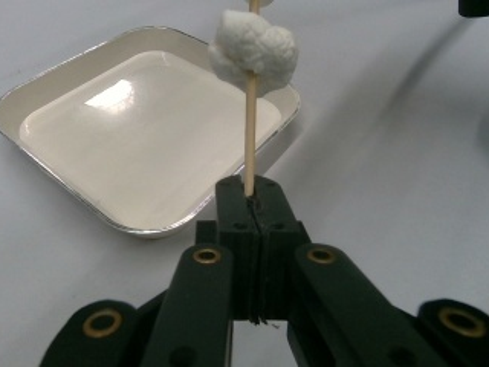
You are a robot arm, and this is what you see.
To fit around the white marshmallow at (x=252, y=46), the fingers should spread 3 cm.
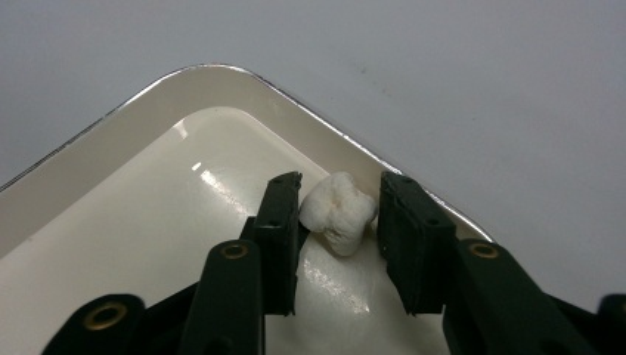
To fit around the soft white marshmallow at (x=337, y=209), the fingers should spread 2 cm.
